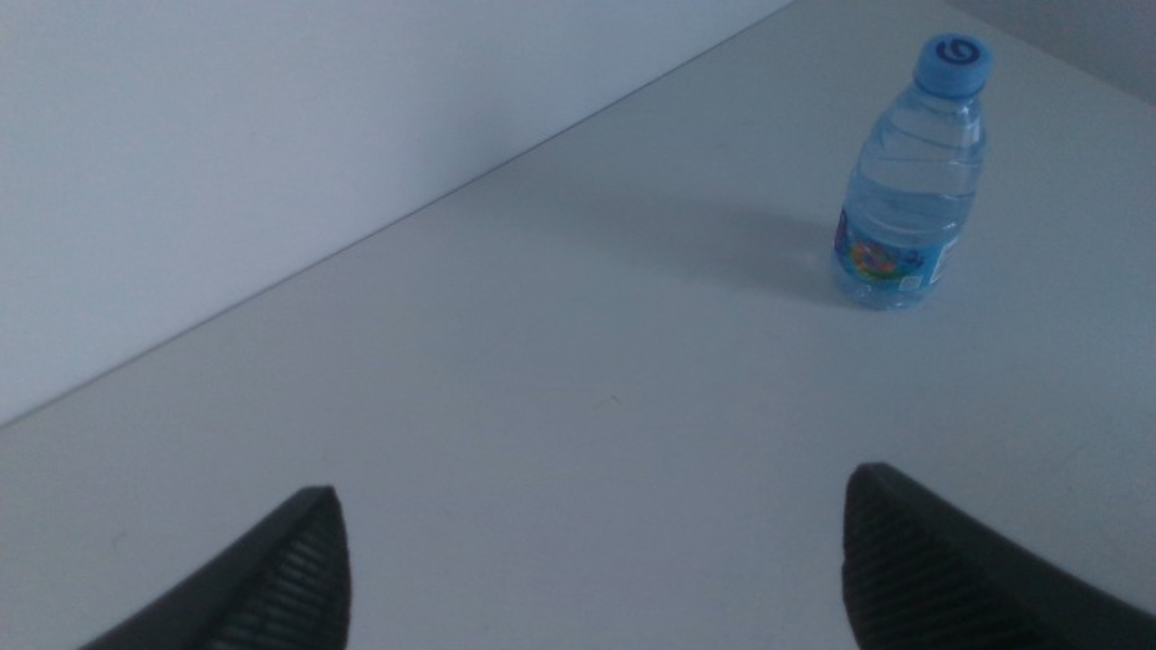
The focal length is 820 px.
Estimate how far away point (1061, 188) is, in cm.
56.1
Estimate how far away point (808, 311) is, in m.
0.507
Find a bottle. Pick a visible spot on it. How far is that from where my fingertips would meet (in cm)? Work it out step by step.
Where the fingertips would meet: pixel (612, 526), depth ≈ 11.9 cm
Bottle: pixel (913, 181), depth ≈ 42.1 cm
Ahead = object depth - fingertip depth = 42.1 - 11.9 = 30.2 cm
Right of the fingertips ≈ 16.4 cm
Down from the fingertips ≈ -10.5 cm
Total distance = sqrt(ahead^2 + right^2 + down^2) = sqrt(30.2^2 + 16.4^2 + (-10.5)^2) = 35.9 cm
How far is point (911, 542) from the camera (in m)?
0.098
